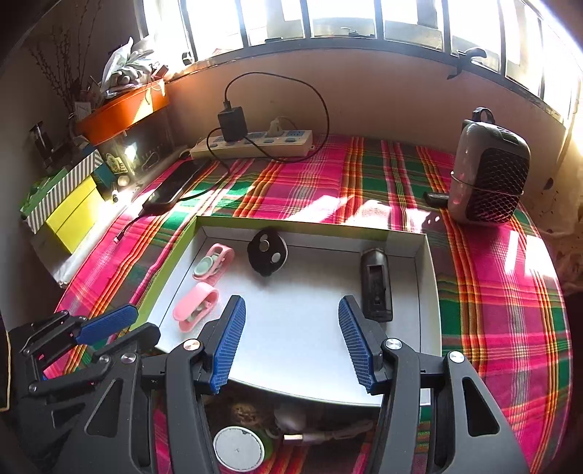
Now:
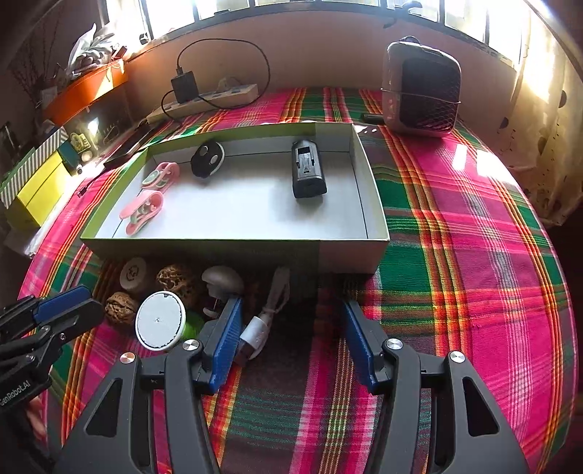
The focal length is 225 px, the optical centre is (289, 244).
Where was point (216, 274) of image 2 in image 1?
[290, 420]
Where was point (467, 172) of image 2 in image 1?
[516, 275]
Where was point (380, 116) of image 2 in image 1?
[444, 197]
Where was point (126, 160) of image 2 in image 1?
[168, 208]
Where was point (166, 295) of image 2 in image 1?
[244, 433]
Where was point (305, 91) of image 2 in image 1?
[363, 147]
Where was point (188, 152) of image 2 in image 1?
[244, 233]
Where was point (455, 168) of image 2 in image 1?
[506, 271]
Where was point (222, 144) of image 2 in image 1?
[285, 236]
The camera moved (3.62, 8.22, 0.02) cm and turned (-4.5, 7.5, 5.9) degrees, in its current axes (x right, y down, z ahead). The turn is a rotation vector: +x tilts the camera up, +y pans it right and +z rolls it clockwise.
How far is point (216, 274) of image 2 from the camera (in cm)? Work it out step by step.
Same point in image 1: (290, 420)
Lens distortion: too large to triangulate
Depth ~ 11.8 cm
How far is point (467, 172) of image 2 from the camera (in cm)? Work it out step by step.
Same point in image 1: (516, 275)
Lens distortion: too large to triangulate
Depth ~ 19.7 cm
